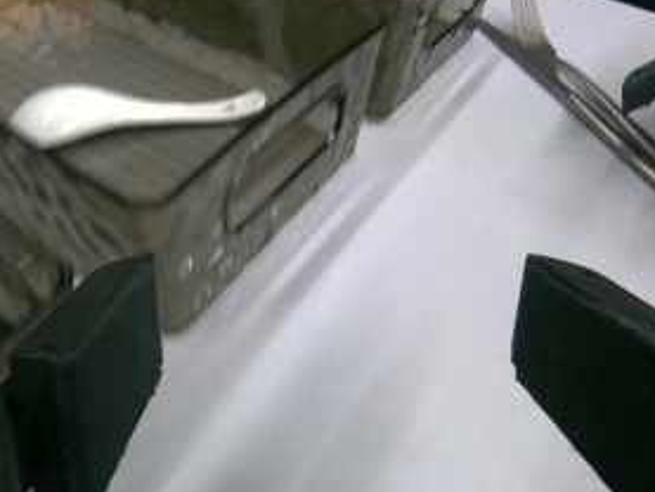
Camera-to-spot at <637, 415> range, in cm? Round it. Format: JSON
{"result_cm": 7}

Camera-to-spot at <329, 329> range, in cm? Round it. Format: JSON
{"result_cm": 21}

Camera-to-spot at <292, 384> range, in cm? Round it. Format: JSON
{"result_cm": 20}

Camera-to-spot at <445, 422> range, in cm? Round it. Format: JSON
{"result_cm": 20}

Camera-to-spot at <478, 202> range, in cm? Round it. Format: JSON
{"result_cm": 28}

